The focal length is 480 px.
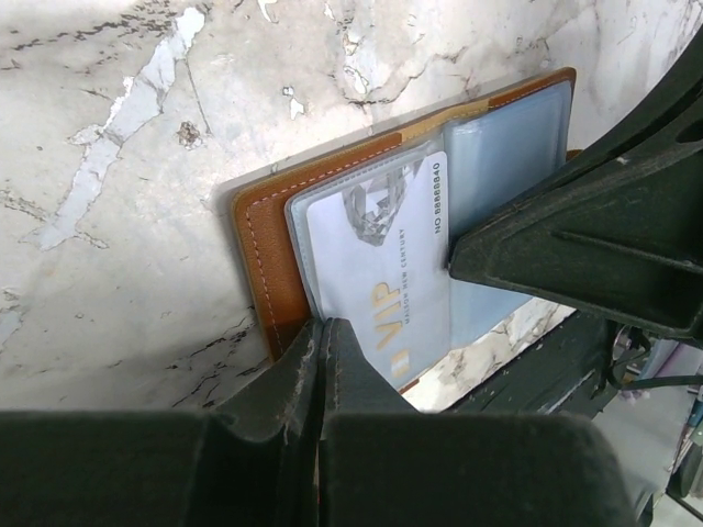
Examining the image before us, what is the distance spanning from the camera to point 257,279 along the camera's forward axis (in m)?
0.13

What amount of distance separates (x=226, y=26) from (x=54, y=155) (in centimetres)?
4.7

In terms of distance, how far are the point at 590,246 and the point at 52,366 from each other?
0.16 meters

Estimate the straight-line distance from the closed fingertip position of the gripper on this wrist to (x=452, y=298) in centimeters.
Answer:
5.9

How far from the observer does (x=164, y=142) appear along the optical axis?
0.11 meters

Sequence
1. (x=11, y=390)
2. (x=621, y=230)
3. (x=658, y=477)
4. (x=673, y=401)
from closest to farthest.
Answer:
(x=11, y=390), (x=621, y=230), (x=673, y=401), (x=658, y=477)

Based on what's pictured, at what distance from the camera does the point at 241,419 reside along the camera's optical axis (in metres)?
0.07

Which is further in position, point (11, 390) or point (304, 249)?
point (304, 249)

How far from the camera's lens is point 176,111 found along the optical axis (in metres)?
0.11

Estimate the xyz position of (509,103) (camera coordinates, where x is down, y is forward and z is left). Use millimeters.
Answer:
(-58, 174, -58)

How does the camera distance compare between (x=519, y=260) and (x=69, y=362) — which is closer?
(x=69, y=362)

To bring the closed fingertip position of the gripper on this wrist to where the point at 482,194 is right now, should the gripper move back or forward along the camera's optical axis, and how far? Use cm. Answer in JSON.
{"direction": "forward", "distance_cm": 2.8}

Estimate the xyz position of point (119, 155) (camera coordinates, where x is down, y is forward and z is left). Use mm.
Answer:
(-23, 102, 50)

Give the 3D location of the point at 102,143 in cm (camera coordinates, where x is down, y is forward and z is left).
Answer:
(-2.5, 9.9, 5.2)

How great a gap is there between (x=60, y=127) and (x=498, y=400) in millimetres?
244

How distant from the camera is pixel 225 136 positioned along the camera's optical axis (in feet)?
0.38

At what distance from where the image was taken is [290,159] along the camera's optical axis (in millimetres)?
130

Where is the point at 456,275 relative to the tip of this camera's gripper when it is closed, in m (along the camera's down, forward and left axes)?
(-0.016, 0.021, -0.045)

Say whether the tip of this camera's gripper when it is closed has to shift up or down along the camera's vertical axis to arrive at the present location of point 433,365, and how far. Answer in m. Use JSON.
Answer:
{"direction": "down", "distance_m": 0.021}

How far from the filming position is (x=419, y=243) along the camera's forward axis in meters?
0.16

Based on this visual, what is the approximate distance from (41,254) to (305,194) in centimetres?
6.2

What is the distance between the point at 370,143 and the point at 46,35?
8.2cm

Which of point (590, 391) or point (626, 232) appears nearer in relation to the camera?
point (626, 232)

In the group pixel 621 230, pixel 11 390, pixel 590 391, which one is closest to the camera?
pixel 11 390

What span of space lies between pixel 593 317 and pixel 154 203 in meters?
0.30

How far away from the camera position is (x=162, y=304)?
0.12m

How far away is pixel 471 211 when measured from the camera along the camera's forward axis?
0.18m
